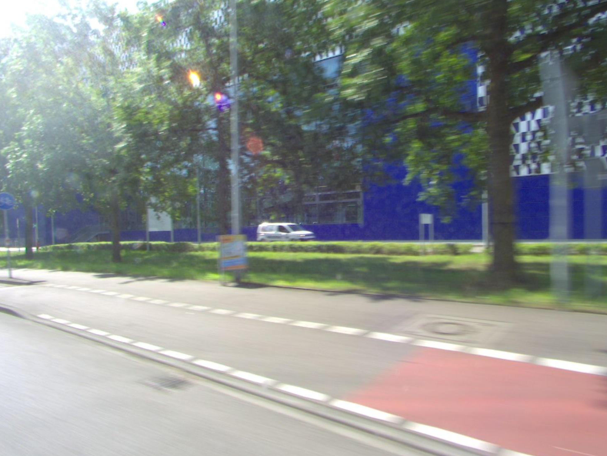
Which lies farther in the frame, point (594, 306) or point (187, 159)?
point (187, 159)

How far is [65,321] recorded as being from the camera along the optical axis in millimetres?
7601

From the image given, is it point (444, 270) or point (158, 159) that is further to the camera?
point (158, 159)

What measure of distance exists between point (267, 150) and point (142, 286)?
28.1 feet

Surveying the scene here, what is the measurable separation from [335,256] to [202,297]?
11817mm

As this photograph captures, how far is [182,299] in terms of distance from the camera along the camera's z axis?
9119mm

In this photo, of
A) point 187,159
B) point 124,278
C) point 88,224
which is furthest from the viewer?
point 88,224

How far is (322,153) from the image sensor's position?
13230mm

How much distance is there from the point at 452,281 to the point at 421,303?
3.91 meters

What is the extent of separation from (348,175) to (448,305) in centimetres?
982

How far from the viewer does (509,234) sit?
879 cm

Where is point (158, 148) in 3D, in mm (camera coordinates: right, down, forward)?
(-5285, -2774, 15321)

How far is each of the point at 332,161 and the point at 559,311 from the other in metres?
7.89

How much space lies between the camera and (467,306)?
686 cm

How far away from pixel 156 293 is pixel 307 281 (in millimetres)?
3706

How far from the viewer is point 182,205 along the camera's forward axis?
71.7 ft

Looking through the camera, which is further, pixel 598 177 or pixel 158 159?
pixel 158 159

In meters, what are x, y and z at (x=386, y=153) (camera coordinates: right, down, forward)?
(3.16, -2.71, 15.42)

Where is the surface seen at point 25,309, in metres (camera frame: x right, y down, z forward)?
(-5.73, 1.63, 8.75)

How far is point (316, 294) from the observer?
8.85m

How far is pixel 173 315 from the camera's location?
25.0 ft

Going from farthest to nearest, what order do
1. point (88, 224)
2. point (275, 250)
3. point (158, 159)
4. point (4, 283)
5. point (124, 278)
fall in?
1. point (88, 224)
2. point (275, 250)
3. point (158, 159)
4. point (4, 283)
5. point (124, 278)

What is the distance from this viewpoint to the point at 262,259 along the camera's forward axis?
826 inches
